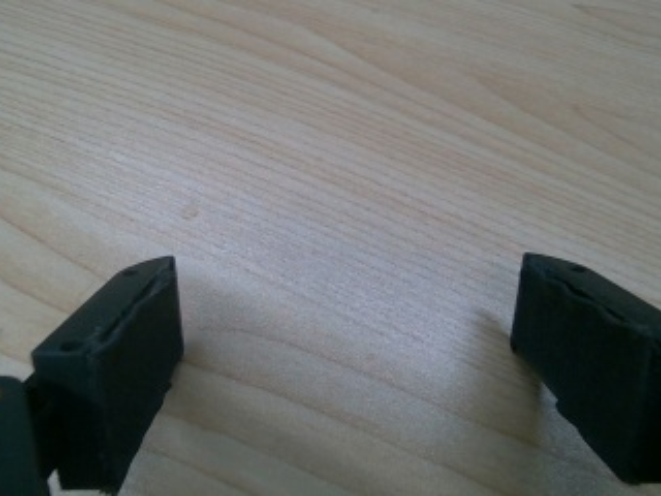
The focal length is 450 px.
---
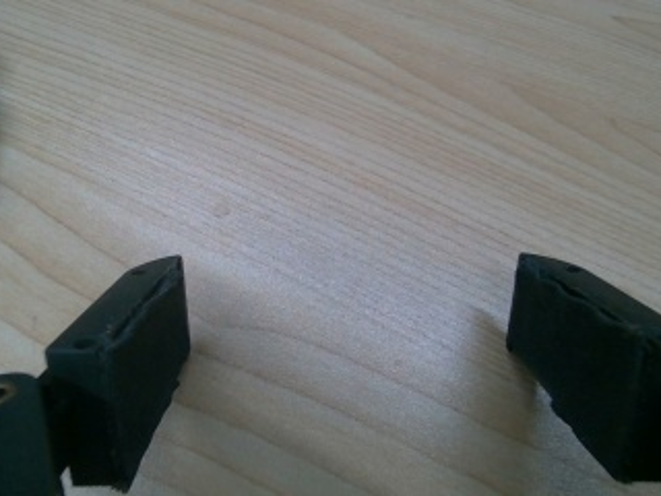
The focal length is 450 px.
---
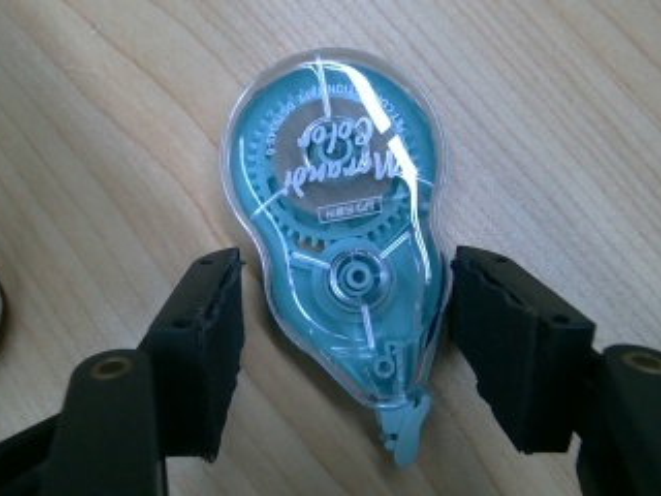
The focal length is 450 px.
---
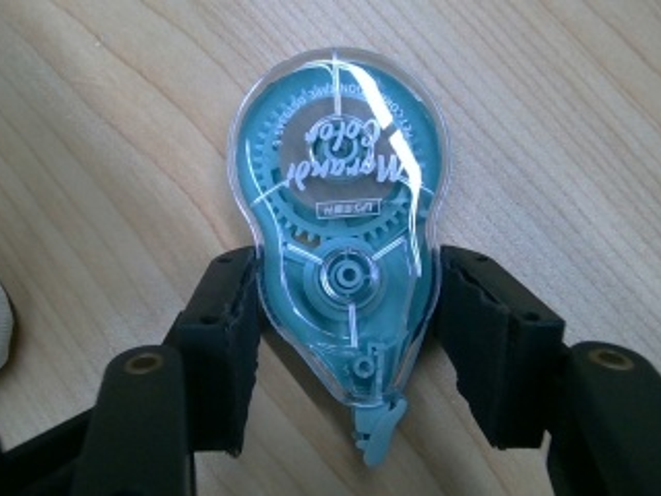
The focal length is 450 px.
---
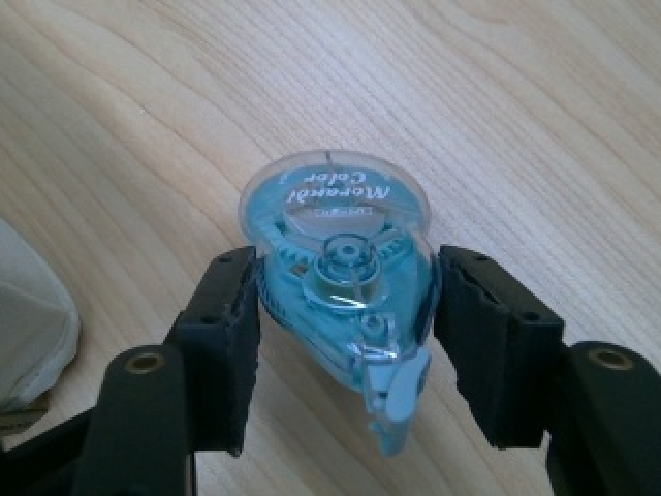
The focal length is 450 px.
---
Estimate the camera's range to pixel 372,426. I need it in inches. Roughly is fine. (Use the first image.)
roughly 4 inches
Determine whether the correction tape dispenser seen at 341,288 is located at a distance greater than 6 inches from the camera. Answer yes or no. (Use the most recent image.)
no
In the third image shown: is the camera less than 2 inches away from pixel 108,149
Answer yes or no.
no
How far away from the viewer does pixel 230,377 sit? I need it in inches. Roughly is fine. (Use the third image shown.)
roughly 3 inches
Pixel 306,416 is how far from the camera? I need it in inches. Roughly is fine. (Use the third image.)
roughly 4 inches
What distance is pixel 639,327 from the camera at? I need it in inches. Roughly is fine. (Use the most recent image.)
roughly 6 inches
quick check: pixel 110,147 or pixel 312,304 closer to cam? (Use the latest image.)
pixel 312,304
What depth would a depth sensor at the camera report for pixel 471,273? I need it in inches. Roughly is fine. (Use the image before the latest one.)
roughly 3 inches
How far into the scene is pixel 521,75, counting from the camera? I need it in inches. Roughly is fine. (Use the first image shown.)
roughly 6 inches
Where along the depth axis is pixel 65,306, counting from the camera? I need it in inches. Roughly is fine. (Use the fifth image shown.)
roughly 5 inches
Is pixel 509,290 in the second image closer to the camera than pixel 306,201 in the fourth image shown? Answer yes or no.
no
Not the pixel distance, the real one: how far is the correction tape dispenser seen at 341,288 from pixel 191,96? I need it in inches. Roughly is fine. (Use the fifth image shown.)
roughly 4 inches
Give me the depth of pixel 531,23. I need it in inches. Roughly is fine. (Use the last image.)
roughly 7 inches
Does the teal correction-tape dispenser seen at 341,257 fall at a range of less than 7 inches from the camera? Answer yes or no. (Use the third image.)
yes
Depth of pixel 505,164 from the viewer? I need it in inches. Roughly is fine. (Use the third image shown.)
roughly 5 inches
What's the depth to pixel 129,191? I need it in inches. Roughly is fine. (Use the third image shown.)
roughly 4 inches
